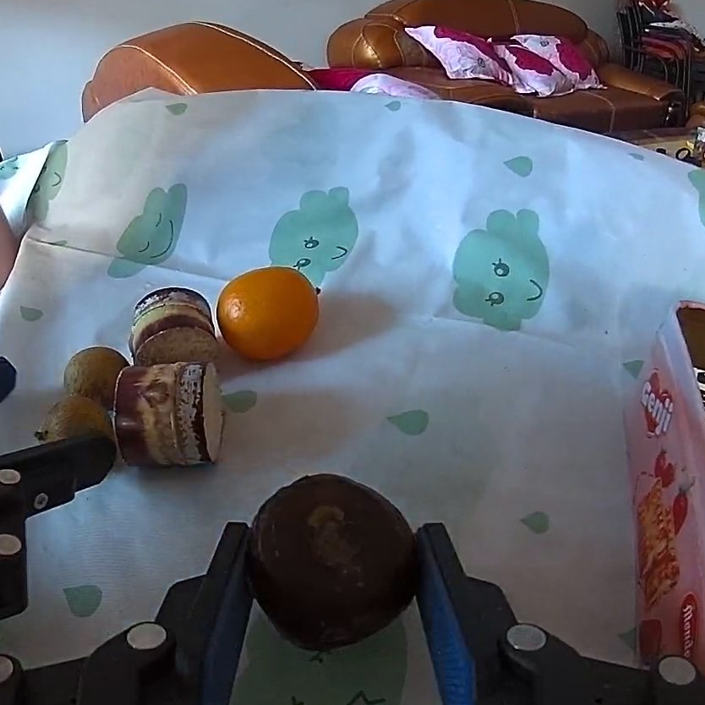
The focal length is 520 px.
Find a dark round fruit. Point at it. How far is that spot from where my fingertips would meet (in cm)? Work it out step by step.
Where the fingertips would meet: at (334, 547), depth ~ 12.9 cm
Dark round fruit: at (331, 548), depth ~ 10.6 cm
Ahead = object depth - fingertip depth = 10.6 - 12.9 = -2.3 cm
Right of the fingertips ~ -0.1 cm
Down from the fingertips ~ -0.6 cm
Straight-line distance = sqrt(ahead**2 + right**2 + down**2) = sqrt((-2.3)**2 + (-0.1)**2 + (-0.6)**2) = 2.4 cm
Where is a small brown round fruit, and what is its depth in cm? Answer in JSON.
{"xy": [92, 373], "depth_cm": 17.6}
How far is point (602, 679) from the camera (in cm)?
6.6
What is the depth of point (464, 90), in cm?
168.7
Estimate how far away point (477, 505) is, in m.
0.152
